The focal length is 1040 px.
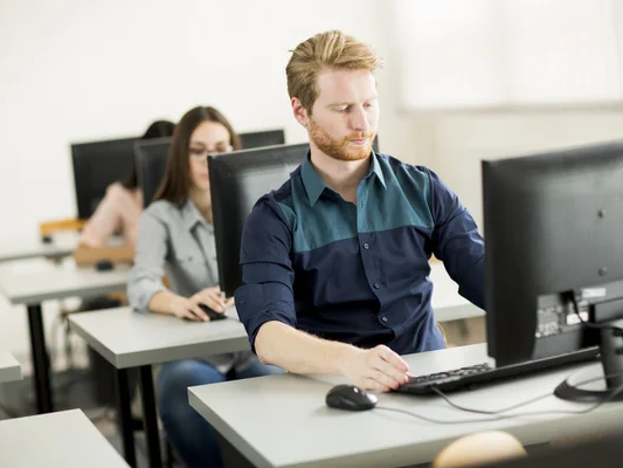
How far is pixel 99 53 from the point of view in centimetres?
605

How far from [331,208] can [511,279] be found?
2.19 feet

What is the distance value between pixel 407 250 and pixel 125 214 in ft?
7.57

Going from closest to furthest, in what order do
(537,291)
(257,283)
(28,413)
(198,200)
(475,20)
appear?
(537,291), (257,283), (198,200), (28,413), (475,20)

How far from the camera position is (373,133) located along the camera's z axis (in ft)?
7.09

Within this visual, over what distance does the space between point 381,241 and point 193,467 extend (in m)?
0.89

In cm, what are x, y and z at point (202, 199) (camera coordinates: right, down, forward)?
(-33, -11, 319)

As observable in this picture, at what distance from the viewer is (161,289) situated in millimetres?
2986

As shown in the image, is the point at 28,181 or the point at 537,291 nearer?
the point at 537,291

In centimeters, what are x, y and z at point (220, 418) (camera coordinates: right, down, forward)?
(-16, 32, 179)

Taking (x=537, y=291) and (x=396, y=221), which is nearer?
(x=537, y=291)

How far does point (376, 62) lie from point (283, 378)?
0.69m

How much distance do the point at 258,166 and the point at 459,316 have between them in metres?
0.65

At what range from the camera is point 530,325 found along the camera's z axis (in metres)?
1.65

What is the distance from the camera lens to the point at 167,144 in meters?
3.42

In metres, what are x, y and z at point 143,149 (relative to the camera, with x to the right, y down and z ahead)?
(-0.55, -0.28, 3.42)

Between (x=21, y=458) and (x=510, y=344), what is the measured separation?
0.82m

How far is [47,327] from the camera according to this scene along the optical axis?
6062mm

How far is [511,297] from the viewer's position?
1621mm

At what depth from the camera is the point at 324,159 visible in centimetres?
223

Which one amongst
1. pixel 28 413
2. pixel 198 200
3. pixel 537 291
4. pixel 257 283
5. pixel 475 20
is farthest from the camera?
pixel 475 20

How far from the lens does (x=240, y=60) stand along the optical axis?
6338 mm

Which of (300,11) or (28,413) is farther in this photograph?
(300,11)
